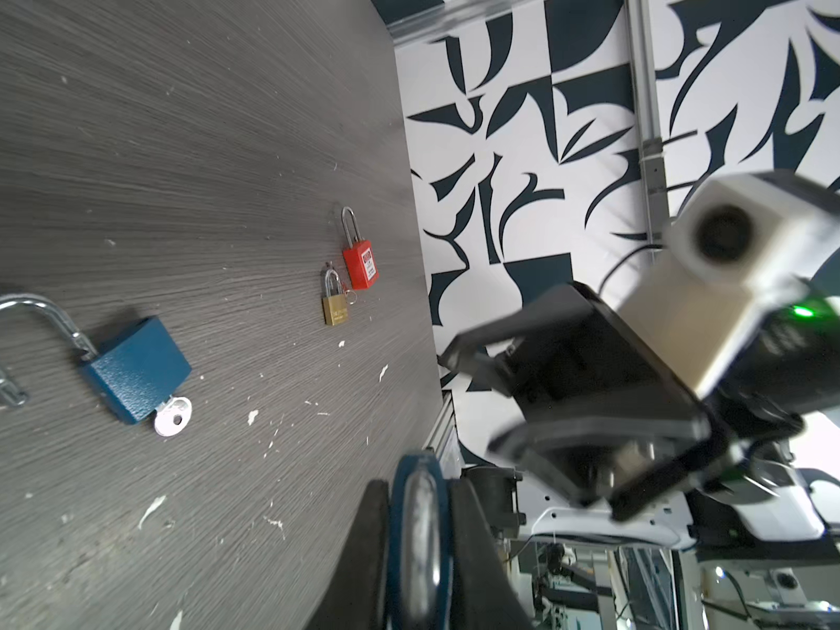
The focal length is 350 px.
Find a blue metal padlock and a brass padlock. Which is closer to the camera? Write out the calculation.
Blue metal padlock: at (137, 370), depth ≈ 16.7 cm
Brass padlock: at (334, 300), depth ≈ 35.6 cm
Comparison: 16.7 < 35.6
Answer: blue metal padlock
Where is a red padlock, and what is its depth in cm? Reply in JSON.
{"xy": [358, 256], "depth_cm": 39.9}
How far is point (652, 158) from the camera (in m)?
0.638
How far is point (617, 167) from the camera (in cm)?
67.4
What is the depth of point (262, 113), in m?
0.295
